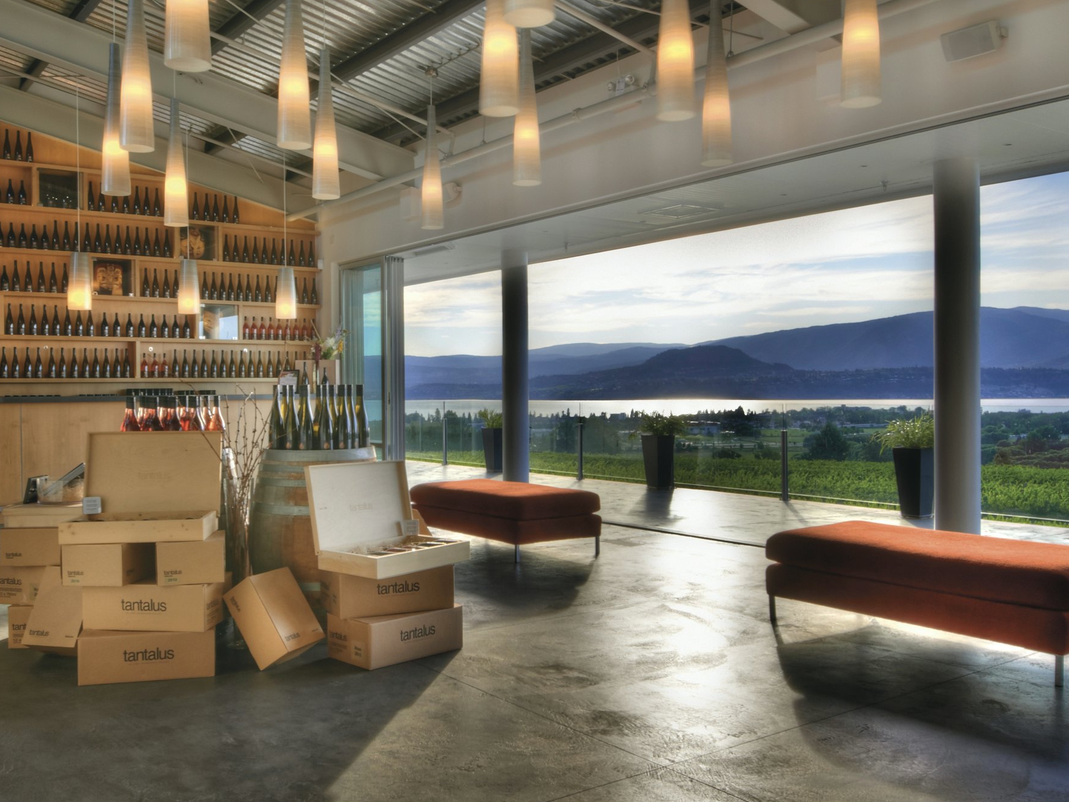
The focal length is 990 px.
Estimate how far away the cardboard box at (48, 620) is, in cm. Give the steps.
Edges: (52, 584), (51, 648)
Actual size ≈ 29.1 cm
Apparent size = sqrt((52 - 51)^2 + (648 - 584)^2) = 64 px
Depth = focal length * actual size / apparent size = 990 * 29.1 / 64 = 450.1 cm
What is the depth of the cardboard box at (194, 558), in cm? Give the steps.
Edges: (155, 558), (225, 558)
Actual size ≈ 30.3 cm
Apparent size = 225 - 155 = 70 px
Depth = focal length * actual size / apparent size = 990 * 30.3 / 70 = 428.5 cm
